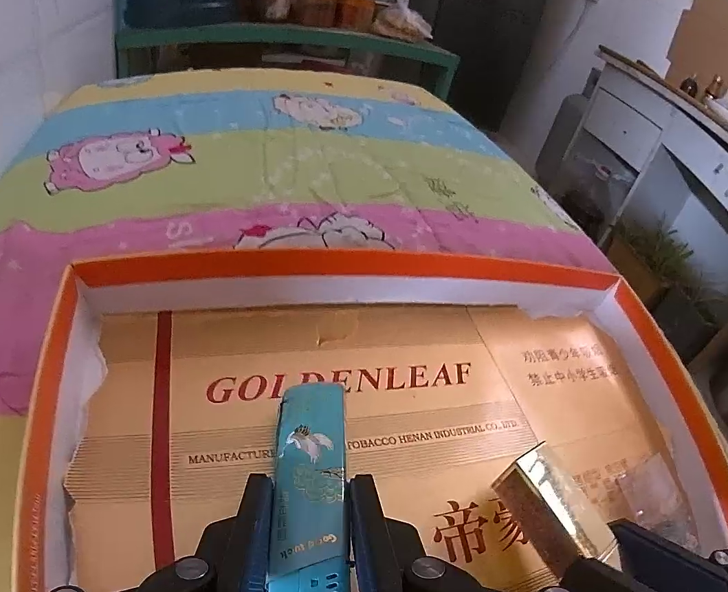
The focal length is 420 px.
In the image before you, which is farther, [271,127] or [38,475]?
[271,127]

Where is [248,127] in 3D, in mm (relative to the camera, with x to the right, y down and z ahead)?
(-94, -149, 339)

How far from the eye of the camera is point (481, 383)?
181mm

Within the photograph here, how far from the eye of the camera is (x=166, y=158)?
10.90 inches

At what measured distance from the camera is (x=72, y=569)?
0.083 meters

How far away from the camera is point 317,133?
1.163 feet

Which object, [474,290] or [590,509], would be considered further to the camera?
[474,290]

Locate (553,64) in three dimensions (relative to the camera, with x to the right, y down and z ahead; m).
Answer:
(1.006, -1.255, 1.843)

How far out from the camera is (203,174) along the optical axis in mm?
266

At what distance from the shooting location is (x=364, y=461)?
138mm

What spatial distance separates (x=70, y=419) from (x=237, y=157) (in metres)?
0.227

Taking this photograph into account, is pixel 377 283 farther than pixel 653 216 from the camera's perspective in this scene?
No

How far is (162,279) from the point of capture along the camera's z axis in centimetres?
15.6

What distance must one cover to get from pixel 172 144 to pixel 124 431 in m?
0.250

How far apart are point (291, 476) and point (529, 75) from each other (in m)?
2.464

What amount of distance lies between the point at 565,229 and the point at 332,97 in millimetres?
282

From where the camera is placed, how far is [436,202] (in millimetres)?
303
